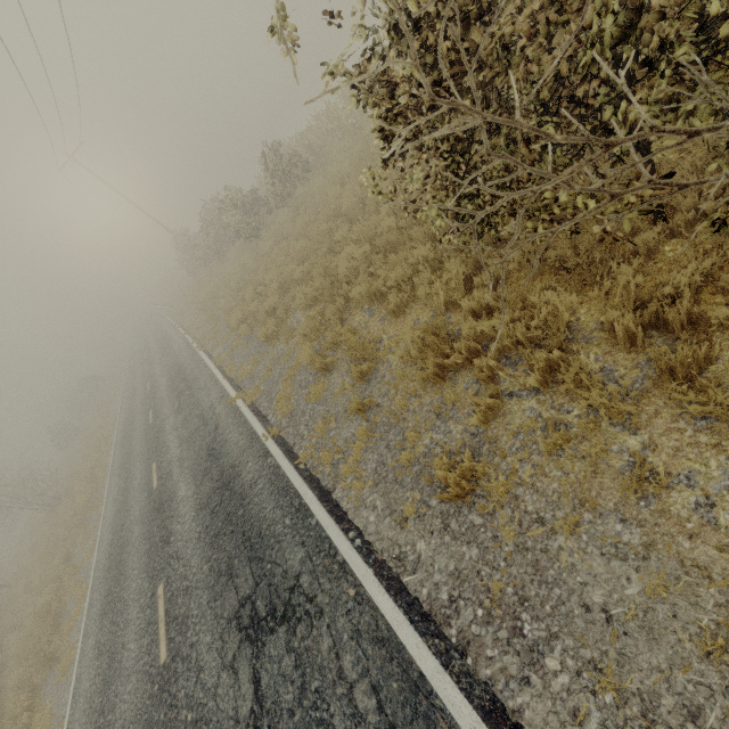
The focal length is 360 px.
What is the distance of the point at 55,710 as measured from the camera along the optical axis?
8750 millimetres

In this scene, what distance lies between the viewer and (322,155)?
19.4 m

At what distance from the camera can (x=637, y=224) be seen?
13.7 ft

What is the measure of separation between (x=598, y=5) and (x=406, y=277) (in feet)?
16.5

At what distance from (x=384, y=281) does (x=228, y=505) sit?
567cm

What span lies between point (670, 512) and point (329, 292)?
7415 millimetres

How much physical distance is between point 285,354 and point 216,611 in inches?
219

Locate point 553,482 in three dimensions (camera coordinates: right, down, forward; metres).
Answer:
(1.79, 1.12, 3.46)

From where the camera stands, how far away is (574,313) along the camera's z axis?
4344 mm

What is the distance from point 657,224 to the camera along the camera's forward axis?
157 inches

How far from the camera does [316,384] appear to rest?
25.3 feet

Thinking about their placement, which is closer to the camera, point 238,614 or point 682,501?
point 682,501

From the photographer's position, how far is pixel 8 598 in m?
18.4

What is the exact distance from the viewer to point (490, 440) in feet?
13.6

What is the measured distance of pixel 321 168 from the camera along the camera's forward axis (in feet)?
58.5

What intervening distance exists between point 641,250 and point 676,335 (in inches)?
45.9

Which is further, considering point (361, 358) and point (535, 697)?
point (361, 358)

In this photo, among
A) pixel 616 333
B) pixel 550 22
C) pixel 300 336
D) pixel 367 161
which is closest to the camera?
pixel 550 22

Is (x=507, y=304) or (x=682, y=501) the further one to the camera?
(x=507, y=304)

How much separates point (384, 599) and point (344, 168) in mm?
14230

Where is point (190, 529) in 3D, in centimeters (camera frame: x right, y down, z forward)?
(-373, 353, 783)

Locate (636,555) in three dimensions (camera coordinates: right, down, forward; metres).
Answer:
(2.07, 1.46, 2.78)

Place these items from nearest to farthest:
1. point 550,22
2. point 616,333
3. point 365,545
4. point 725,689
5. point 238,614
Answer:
point 725,689 → point 550,22 → point 616,333 → point 365,545 → point 238,614
